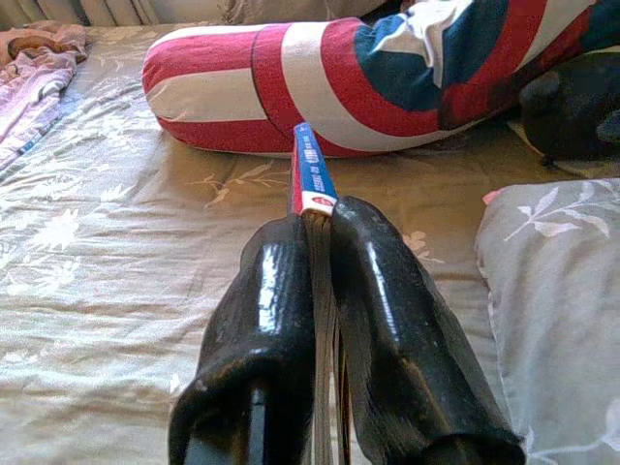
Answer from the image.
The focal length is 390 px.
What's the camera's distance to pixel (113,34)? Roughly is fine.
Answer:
Roughly 1249mm
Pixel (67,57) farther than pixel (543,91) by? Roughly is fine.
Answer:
Roughly 528mm
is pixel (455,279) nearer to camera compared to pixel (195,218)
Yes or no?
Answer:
Yes
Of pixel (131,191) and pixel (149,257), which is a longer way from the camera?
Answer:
Pixel (131,191)
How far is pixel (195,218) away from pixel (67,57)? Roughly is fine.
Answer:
Roughly 775mm
